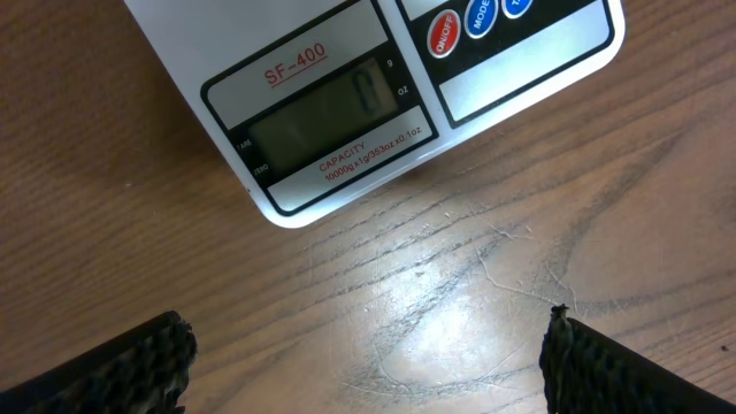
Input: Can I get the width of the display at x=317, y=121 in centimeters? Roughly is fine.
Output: about 2cm
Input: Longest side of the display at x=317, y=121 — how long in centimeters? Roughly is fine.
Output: about 5cm
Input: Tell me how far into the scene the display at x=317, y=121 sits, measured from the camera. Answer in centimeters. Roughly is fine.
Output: about 14cm
